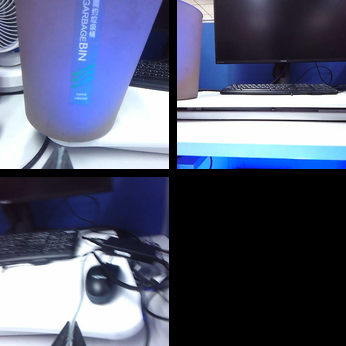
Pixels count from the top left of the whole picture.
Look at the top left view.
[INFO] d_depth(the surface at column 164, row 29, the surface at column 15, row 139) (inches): 8.5
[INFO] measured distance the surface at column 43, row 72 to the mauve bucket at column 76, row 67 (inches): 1.6
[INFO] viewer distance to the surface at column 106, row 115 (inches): 8.7
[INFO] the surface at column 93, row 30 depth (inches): 5.8
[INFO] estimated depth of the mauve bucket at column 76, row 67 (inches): 6.6
